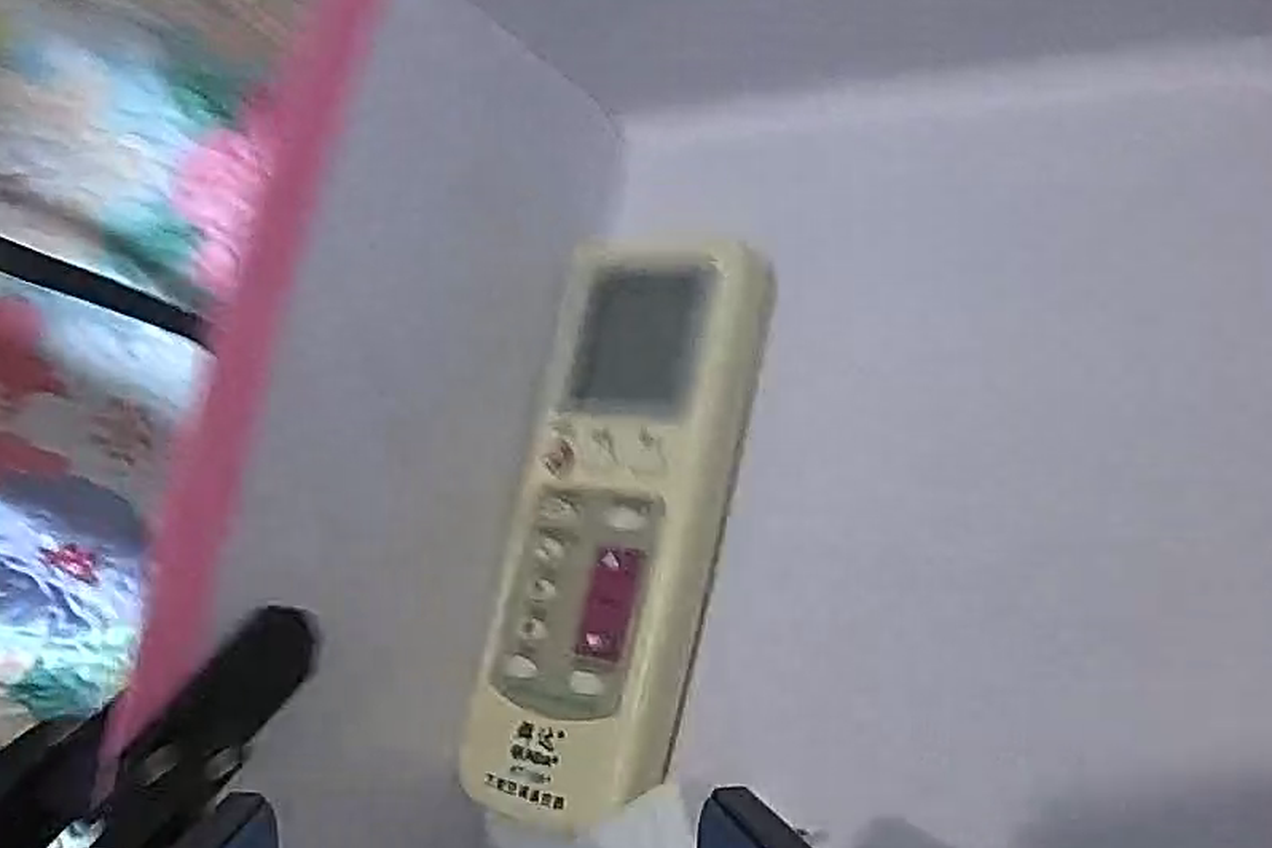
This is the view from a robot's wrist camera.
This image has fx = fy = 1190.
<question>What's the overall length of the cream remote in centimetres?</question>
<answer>13.7 cm</answer>
